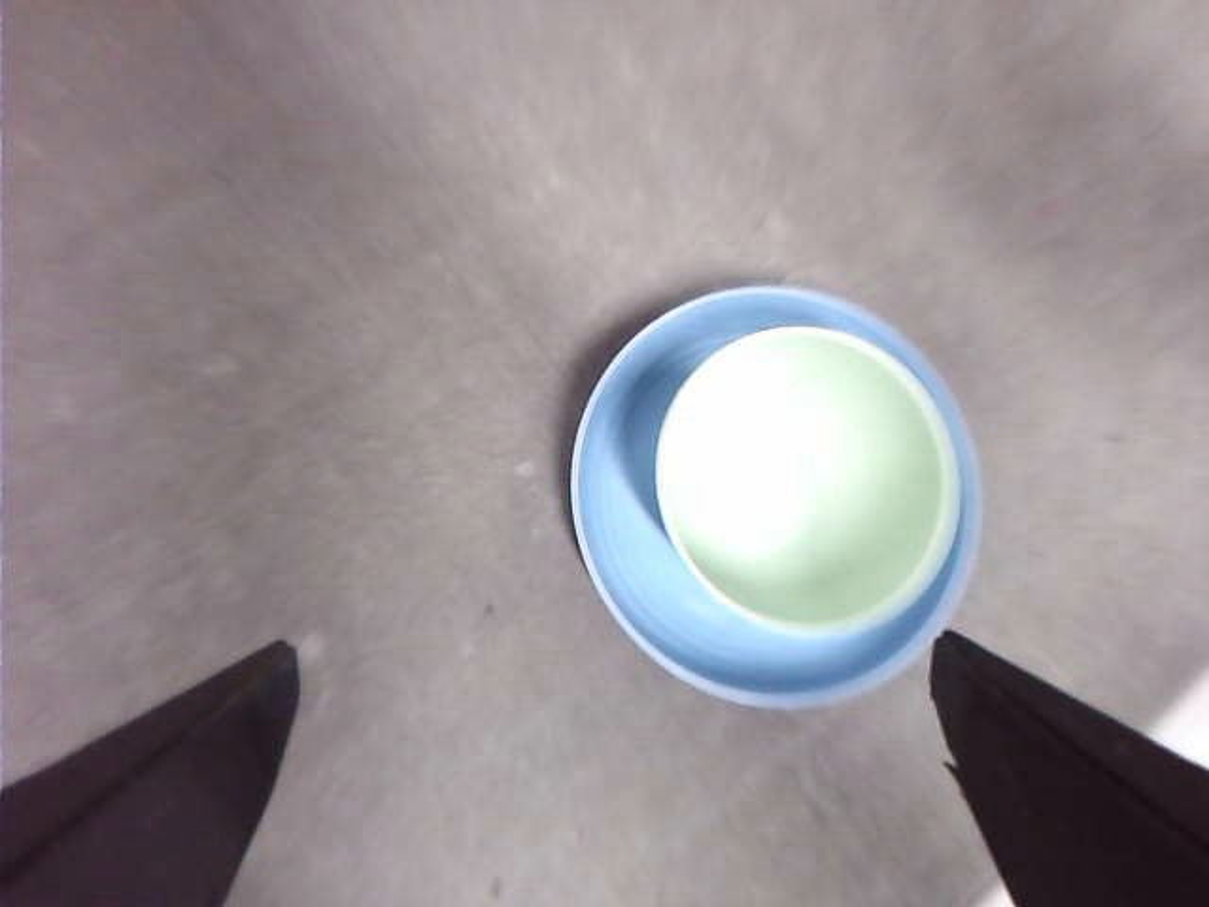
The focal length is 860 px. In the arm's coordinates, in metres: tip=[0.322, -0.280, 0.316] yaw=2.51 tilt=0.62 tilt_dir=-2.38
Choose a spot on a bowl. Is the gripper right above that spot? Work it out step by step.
Bowl: at (811, 479)
Going straight down, the gripper lands at: (542, 671)
Error right in the picture: about 0.133 m
Error up in the picture: about 0.094 m
Picture right, in the arm's axes = (cos(yaw), sin(yaw)) = (cos(2.51), sin(2.51)) = (-0.807, 0.590)
Picture up, in the arm's axes = (-sin(yaw), cos(yaw)) = (-0.590, -0.807)
Move = error right * picture right + error up * picture up = 0.133 * (-0.807, 0.590) + 0.094 * (-0.590, -0.807) = (-0.163, 0.003) m
New position = tip + move = (0.322, -0.280) + (-0.163, 0.003) = (0.159, -0.277) m
Length of the move = sqrt((-0.163)^2 + 0.003^2) = 0.163 m
Lined up (within 0.02 m)? 0.163 >= 0.02, so no
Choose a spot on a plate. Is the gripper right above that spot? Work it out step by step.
Plate: at (624, 492)
Going straight down, the gripper lands at: (542, 671)
Error right in the picture: about 0.037 m
Error up in the picture: about 0.084 m
Picture right, in the arm's axes = (cos(yaw), sin(yaw)) = (cos(2.51), sin(2.51)) = (-0.807, 0.590)
Picture up, in the arm's axes = (-sin(yaw), cos(yaw)) = (-0.590, -0.807)
Move = error right * picture right + error up * picture up = 0.037 * (-0.807, 0.590) + 0.084 * (-0.590, -0.807) = (-0.079, -0.046) m
New position = tip + move = (0.322, -0.280) + (-0.079, -0.046) = (0.243, -0.326) m
Length of the move = sqrt((-0.079)^2 + (-0.046)^2) = 0.091 m
Lined up (within 0.02 m)? 0.091 >= 0.02, so no
